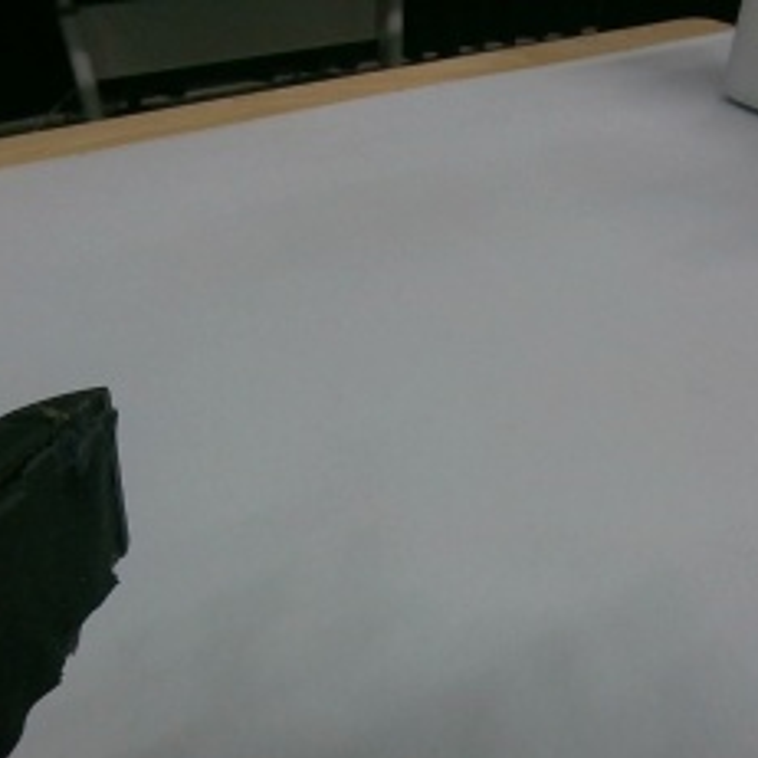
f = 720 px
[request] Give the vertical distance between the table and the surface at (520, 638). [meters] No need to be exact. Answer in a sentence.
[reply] It's 0.00m up.
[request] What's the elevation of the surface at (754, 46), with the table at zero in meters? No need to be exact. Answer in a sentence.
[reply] It's 0.04m up.
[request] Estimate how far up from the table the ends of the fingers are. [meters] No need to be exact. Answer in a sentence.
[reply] I'd estimate 0.08m.
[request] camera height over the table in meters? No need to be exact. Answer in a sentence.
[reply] It's 0.16m up.
